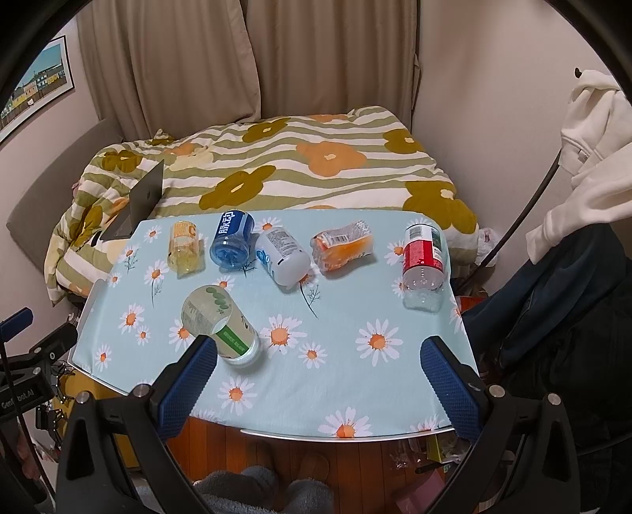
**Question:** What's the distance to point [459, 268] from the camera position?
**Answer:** 67.5 cm

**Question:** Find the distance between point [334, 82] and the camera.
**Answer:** 120.6 cm

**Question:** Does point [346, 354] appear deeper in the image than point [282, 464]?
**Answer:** no

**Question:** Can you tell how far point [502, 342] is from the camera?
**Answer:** 38.5 cm

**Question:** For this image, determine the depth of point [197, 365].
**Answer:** 9.1 cm

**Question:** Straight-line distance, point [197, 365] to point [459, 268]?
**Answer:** 77.4 cm

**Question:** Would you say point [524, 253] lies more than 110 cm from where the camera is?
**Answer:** no

